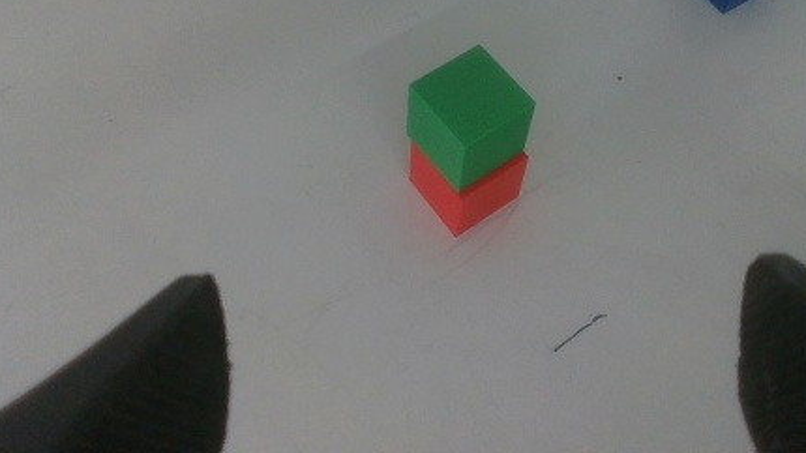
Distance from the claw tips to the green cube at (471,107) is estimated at 33 centimeters.
